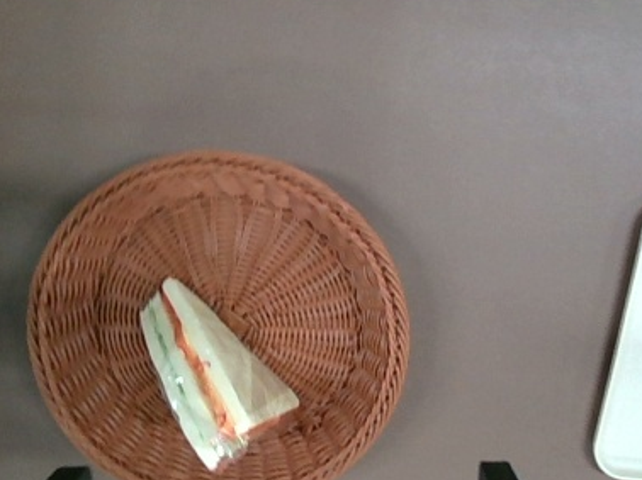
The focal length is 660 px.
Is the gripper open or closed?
The gripper is open, with its two dark tips well apart.
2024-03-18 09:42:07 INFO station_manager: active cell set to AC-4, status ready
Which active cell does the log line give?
Active cell AC-4
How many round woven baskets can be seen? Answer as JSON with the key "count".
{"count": 1}
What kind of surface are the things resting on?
A plain grey-brown flat surface
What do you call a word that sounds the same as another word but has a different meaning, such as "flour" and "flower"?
It is called a homophone.
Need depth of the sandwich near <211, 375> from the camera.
~48 cm
